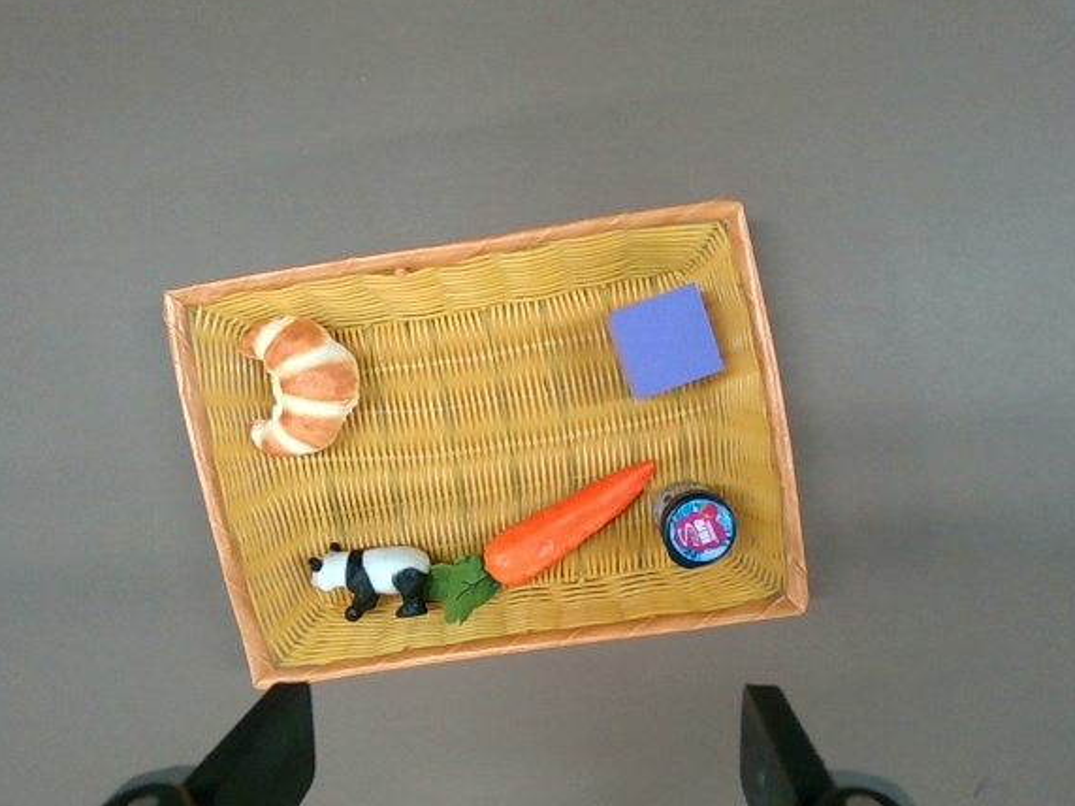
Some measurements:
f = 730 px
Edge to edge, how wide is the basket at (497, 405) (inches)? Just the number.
11
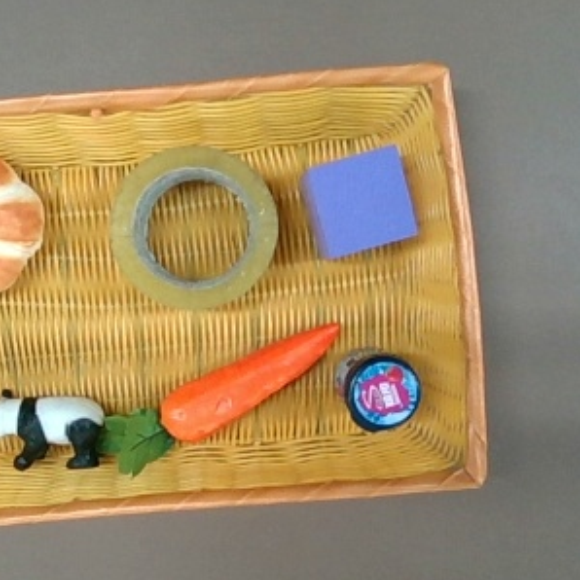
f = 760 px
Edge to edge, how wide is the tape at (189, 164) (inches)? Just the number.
4
